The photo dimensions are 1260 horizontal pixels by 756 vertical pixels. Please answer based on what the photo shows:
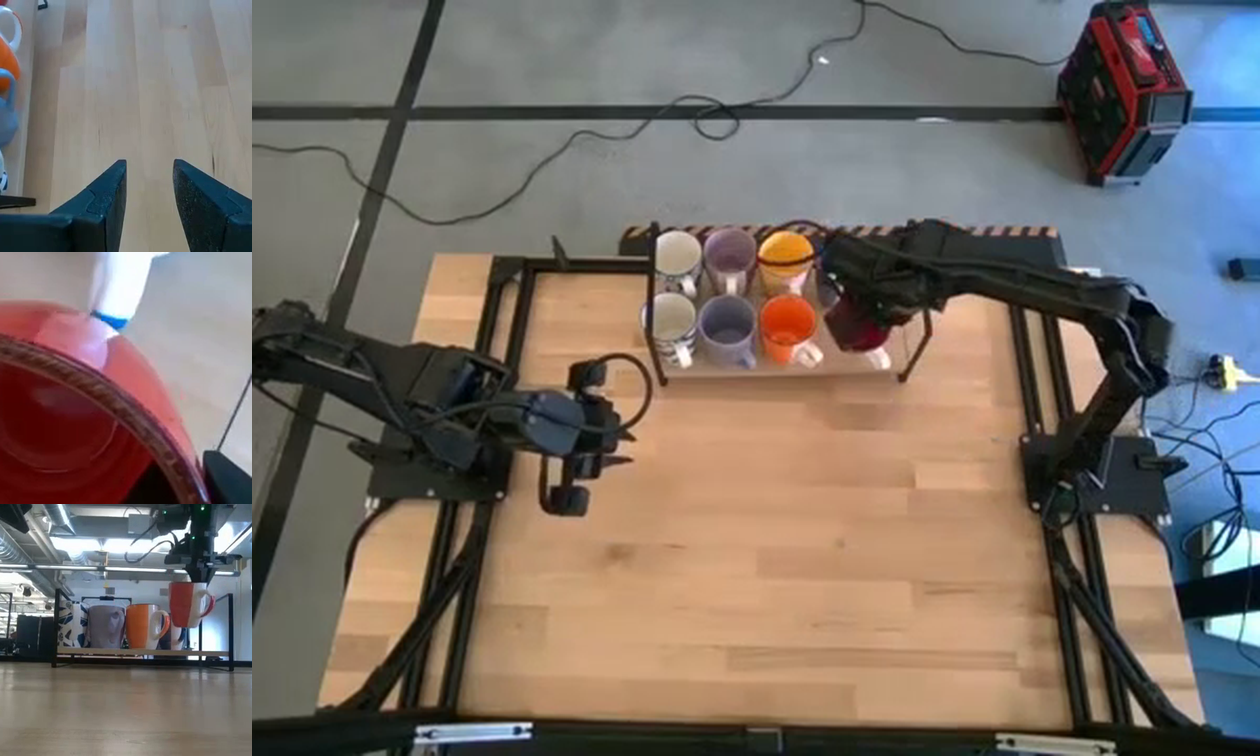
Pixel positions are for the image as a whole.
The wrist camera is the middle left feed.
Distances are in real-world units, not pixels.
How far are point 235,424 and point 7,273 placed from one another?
169 mm

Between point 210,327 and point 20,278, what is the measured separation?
10.3cm

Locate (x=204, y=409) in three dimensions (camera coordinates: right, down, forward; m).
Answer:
(0.043, 0.017, 0.249)

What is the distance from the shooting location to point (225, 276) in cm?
25.3

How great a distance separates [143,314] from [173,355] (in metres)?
0.027

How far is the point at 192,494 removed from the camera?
75 millimetres

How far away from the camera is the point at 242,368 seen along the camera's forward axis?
0.254 metres

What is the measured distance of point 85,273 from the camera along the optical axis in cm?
24.1

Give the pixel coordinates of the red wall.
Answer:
[72,497]

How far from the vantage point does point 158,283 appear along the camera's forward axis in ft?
0.808

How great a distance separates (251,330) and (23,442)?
15.1 centimetres

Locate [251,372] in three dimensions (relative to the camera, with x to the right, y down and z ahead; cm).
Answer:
(7.0, -0.3, 25.6)

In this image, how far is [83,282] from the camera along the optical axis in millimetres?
240

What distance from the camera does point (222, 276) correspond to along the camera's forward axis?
0.828ft

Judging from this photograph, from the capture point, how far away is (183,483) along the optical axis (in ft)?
0.243
